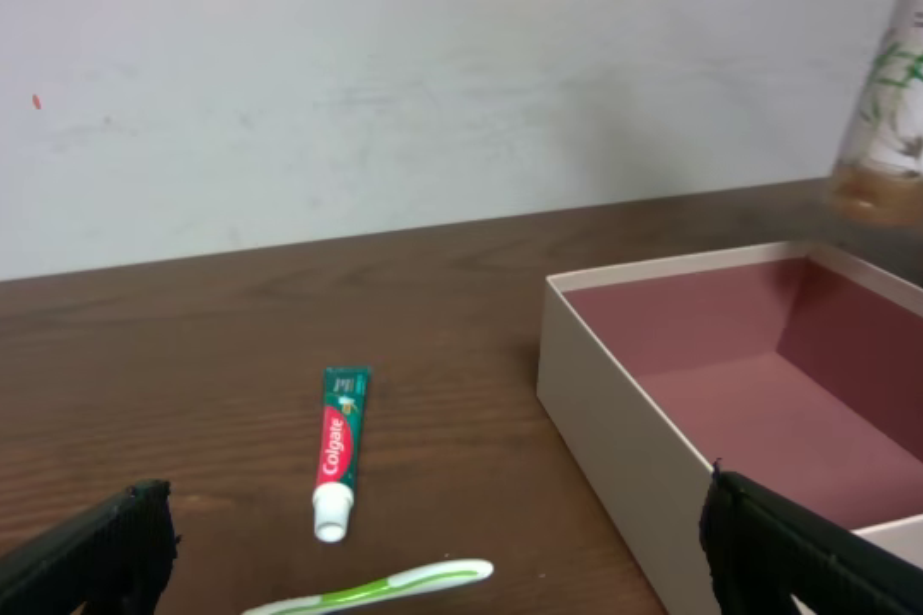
Where does the toothbrush sit relative to the end effector, in its frame, along all three axes? Roughly is fine. Spell it out. right one centimetre, down fifteen centimetres, forward eleven centimetres
How far forward along the gripper's pointing direction does the toothpaste tube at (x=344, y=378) sit relative to the gripper's fingertips? Roughly is fine. Spell it out. twenty-six centimetres
Can you see if the toothpaste tube is left of the fingertips? yes
